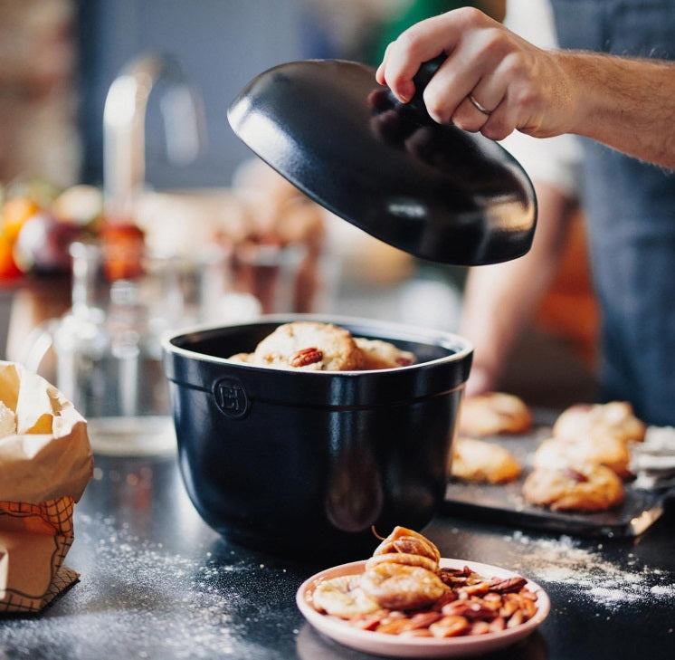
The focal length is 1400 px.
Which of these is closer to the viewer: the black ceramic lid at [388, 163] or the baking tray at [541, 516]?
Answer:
the black ceramic lid
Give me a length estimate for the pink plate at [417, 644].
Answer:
14.5 centimeters
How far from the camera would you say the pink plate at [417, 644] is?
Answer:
85.3 centimeters
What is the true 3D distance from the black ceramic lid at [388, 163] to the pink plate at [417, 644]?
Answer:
31.3 centimeters
